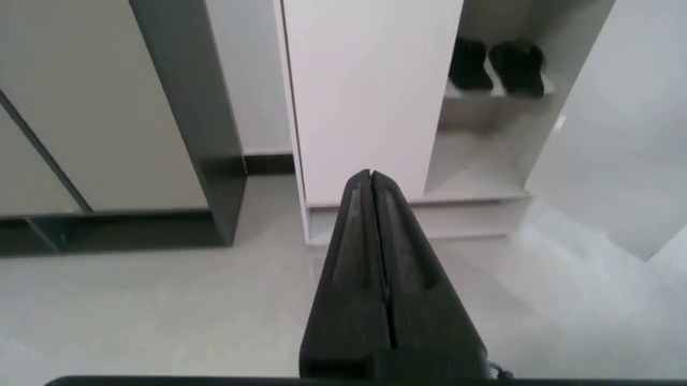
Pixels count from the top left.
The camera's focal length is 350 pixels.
Point x=677, y=280 appears at a camera distance of 71.7 cm.
Point x=112, y=337 appears at a camera distance of 63.2 cm.
Point x=404, y=151 appears at a camera distance of 61.3 cm.
